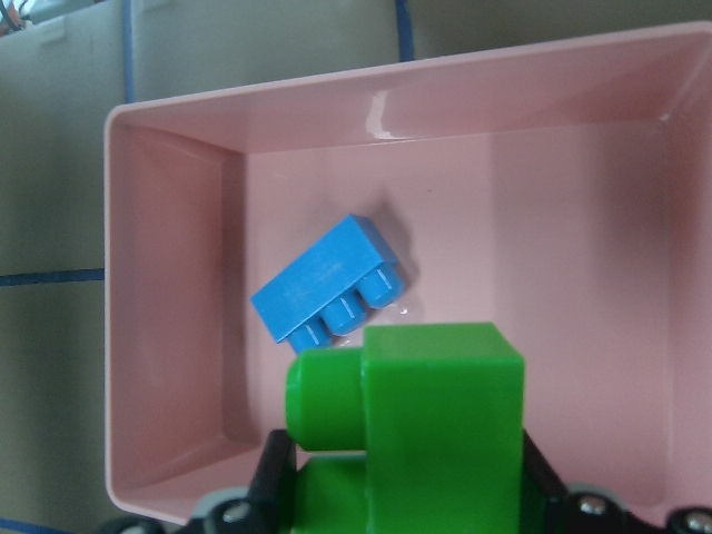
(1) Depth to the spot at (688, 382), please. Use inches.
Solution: 10.4 inches
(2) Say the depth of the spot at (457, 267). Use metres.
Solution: 0.334 metres
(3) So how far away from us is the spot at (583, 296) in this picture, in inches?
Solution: 12.1 inches
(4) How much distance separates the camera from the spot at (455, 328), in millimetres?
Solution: 142 millimetres
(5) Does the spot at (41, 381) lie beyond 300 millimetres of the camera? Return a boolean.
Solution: true
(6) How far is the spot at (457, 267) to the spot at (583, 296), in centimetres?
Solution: 7.6 centimetres
